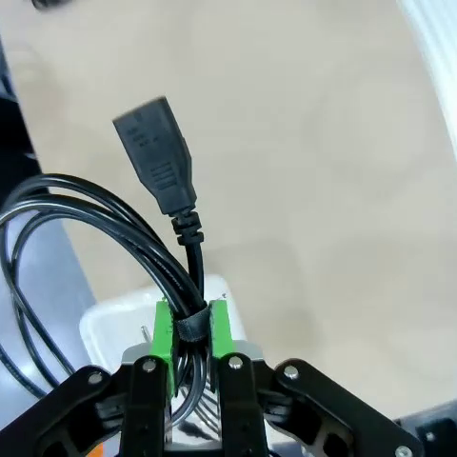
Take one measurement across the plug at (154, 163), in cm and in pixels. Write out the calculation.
Real size ≈ 2.2 cm
Edge pixels: (136, 172), (186, 148)
Size in the image = √((186 - 136)² + (172 - 148)²) = 55 px
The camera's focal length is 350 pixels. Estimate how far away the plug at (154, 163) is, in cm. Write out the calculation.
Depth = focal length · real size / size in the image = 350 · 2.2 / 55 = 14.0 cm
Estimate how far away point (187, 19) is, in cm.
40.7
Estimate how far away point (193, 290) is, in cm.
13.8
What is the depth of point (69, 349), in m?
1.876
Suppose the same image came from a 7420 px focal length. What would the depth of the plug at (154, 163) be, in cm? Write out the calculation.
Depth = focal length · real size / size in the image = 7420 · 2.2 / 55 = 296.8 cm
